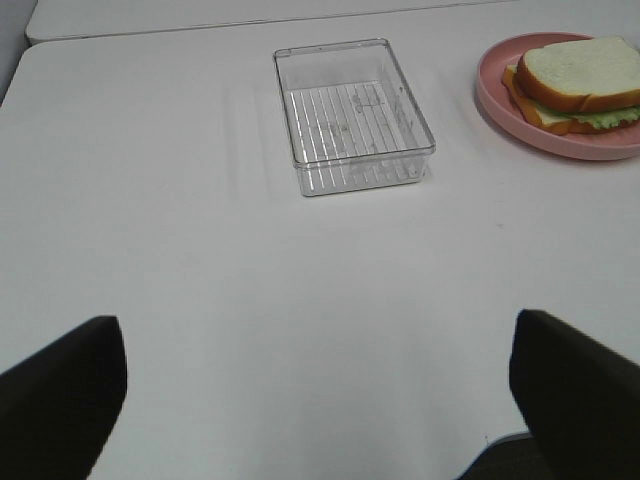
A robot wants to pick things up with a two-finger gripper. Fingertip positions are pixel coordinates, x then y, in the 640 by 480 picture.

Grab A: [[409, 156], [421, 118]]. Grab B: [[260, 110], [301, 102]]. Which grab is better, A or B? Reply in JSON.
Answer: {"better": "B", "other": "slips"}

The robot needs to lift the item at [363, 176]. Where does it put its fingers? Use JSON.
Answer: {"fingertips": [[272, 124], [298, 122]]}

